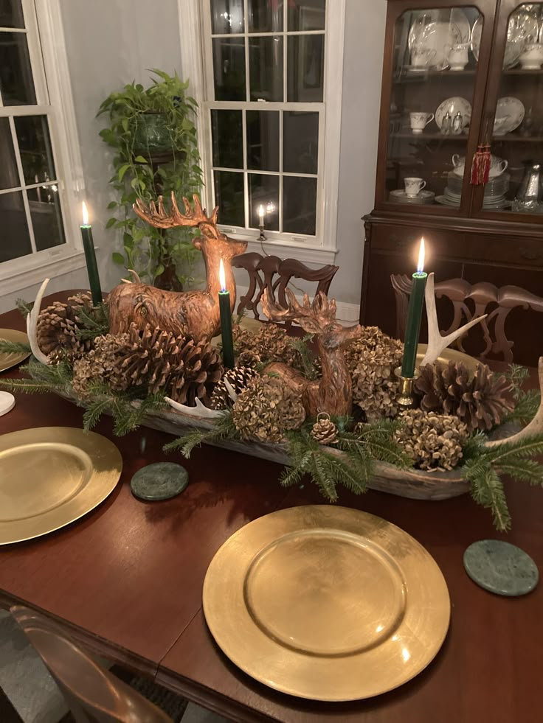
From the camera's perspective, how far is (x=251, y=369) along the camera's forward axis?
102cm

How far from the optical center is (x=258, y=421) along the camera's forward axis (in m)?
0.89

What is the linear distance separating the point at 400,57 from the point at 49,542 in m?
2.56

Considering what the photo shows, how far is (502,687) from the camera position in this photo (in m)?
0.62

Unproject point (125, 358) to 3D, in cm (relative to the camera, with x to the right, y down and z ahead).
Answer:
(-27, -1, 102)

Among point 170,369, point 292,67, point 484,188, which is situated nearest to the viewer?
point 170,369

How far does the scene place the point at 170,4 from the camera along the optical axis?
311cm

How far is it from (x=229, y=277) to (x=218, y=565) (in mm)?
572

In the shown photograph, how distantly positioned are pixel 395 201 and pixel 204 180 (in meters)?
1.35

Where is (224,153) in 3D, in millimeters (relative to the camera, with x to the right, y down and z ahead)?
(-292, -1298, 3463)

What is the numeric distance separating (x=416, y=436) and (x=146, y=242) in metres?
2.94

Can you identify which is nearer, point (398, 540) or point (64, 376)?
point (398, 540)

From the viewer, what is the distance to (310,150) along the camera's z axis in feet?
10.5

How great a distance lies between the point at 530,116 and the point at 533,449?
224 centimetres

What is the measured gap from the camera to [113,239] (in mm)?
3303

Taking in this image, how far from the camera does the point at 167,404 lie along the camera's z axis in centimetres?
101

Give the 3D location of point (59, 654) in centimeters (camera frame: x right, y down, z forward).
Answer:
(-22, 31, 58)

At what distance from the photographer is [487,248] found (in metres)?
2.60

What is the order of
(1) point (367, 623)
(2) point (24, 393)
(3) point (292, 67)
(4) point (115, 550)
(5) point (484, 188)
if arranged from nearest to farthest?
1. (1) point (367, 623)
2. (4) point (115, 550)
3. (2) point (24, 393)
4. (5) point (484, 188)
5. (3) point (292, 67)

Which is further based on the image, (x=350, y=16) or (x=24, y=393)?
(x=350, y=16)

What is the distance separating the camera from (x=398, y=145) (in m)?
2.72

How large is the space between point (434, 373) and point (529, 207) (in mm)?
1997

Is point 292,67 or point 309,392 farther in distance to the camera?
point 292,67
